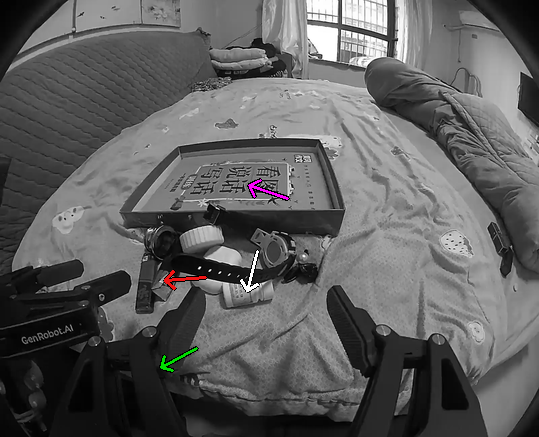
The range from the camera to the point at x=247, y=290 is 18.3 cm.
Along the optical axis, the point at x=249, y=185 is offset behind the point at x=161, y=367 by 25.5 cm.
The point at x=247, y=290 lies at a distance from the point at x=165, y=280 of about 9.2 cm.
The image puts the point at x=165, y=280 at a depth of 19.7 cm.
